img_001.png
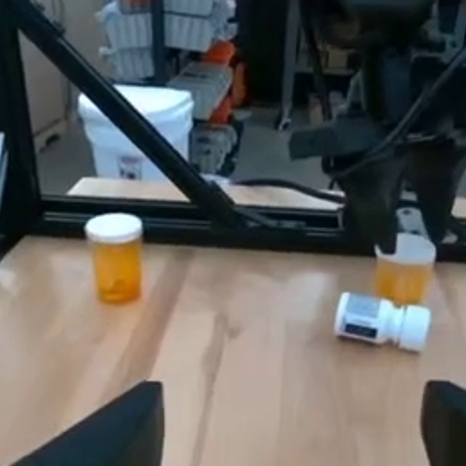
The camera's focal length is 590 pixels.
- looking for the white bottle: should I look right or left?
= right
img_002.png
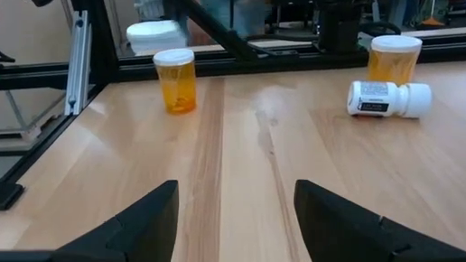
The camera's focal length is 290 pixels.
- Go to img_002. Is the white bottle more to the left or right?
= right
